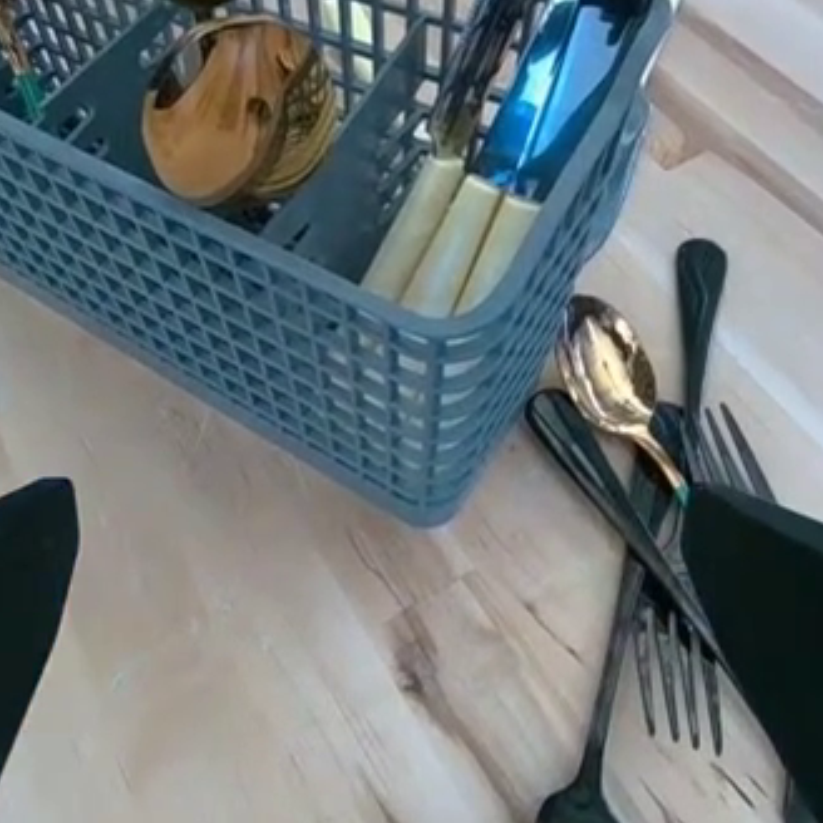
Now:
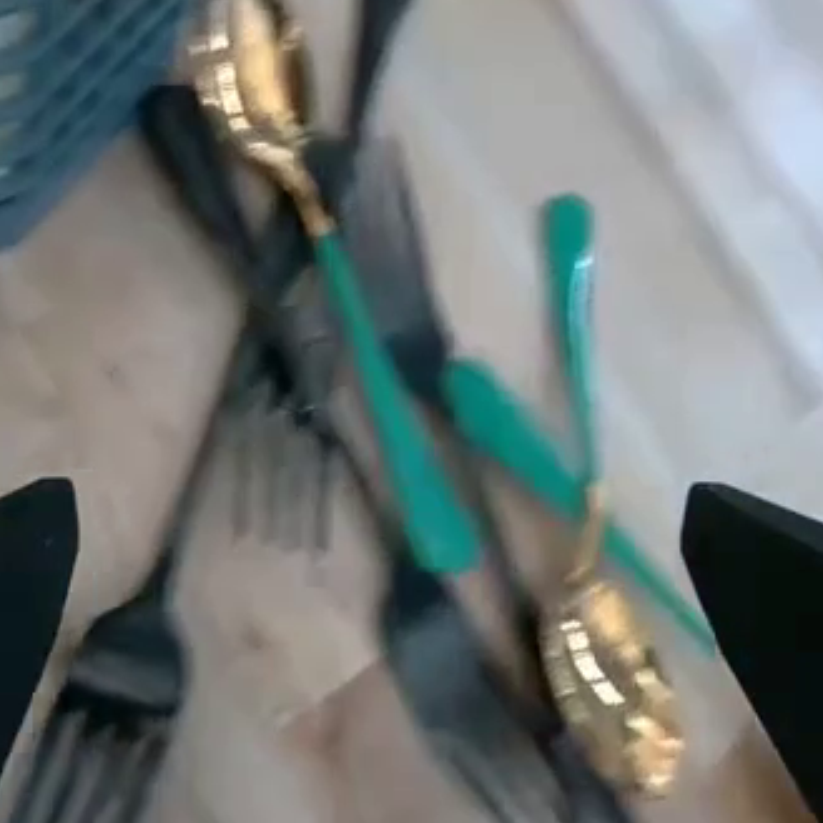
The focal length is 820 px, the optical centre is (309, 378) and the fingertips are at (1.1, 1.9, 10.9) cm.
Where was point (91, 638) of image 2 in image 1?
[543, 816]
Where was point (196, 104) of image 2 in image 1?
[565, 399]
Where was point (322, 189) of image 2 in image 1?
[670, 452]
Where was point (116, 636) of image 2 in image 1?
[564, 816]
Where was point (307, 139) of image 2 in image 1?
[653, 412]
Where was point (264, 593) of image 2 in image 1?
[678, 785]
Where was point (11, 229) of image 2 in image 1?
[449, 507]
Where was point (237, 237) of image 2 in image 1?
[610, 494]
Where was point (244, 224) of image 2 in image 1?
[615, 484]
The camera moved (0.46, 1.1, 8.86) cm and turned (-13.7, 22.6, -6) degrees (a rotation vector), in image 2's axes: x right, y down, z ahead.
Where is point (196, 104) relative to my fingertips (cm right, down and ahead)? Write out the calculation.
Same point in image 1: (565, 399)
Lens distortion: small
Corrected for the turn = (565, 399) rotated by (13.7, -22.6, 6) degrees = (241, 211)
Parallax in y = 211 - 104 = 107 px
Pixels from centre = 211 - 378 = -167 px
Depth = (focal length × move down - pixels from centre × move ahead) / parallax = (820 × 1.1 - (-167) × 8.86) / 107 = (902 - (-1479.62)) / 107 = 2381.62 / 107 = 22.3 cm
Right of the camera = (x - centre x) × depth / focal length = (196 - 309) × 22.3 / 820 = -3.1 cm
Down from the camera = (y - centre y) × depth / focal length = (104 - 378) × 22.3 / 820 = -7.5 cm
Offset = (right, down, depth) - fingertips = (-3.1, -7.5, 22.3) - (1.1, 1.9, 10.9) = (-4.2, -9.4, 11.4) cm
Is that point where the fingertips would close? no
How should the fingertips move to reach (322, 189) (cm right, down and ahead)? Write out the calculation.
Same point in image 1: (670, 452)
Lens distortion: small
Corrected for the turn = (670, 452) rotated by (13.7, -22.6, 6) degrees = (327, 273)
Parallax in y = 273 - 189 = 84 px
Pixels from centre = 273 - 378 = -105 px
Depth = (focal length × move down - pixels from centre × move ahead) / parallax = (820 × 1.1 - (-105) × 8.86) / 84 = (902 - (-930.3)) / 84 = 1832.3 / 84 = 21.8 cm
Right of the camera = (x - centre x) × depth / focal length = (322 - 309) × 21.8 / 820 = 0.3 cm
Down from the camera = (y - centre y) × depth / focal length = (189 - 378) × 21.8 / 820 = -5.0 cm
Offset = (right, down, depth) - fingertips = (0.3, -5.0, 21.8) - (1.1, 1.9, 10.9) = (-0.8, -6.9, 10.9) cm
Is that point where the fingertips would close? no
